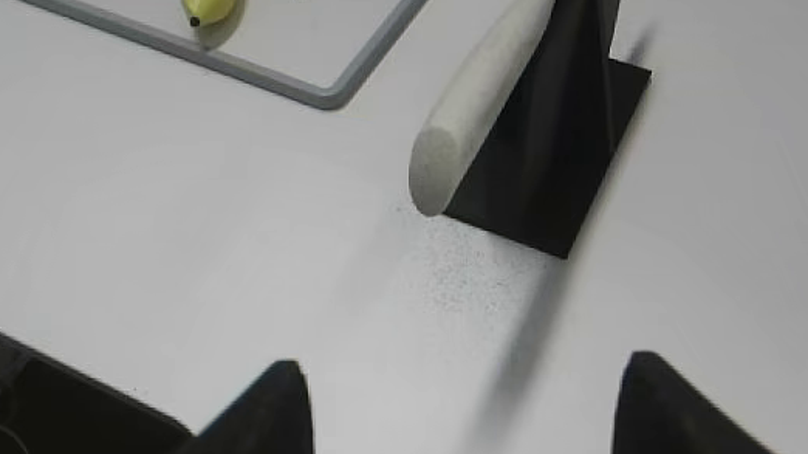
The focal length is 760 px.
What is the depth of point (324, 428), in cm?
35.5
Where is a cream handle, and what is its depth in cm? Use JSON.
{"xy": [485, 79], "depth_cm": 27.6}
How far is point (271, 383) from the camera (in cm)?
10.7
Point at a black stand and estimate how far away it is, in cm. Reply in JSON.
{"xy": [573, 135], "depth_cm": 42.8}
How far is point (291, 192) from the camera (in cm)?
43.2
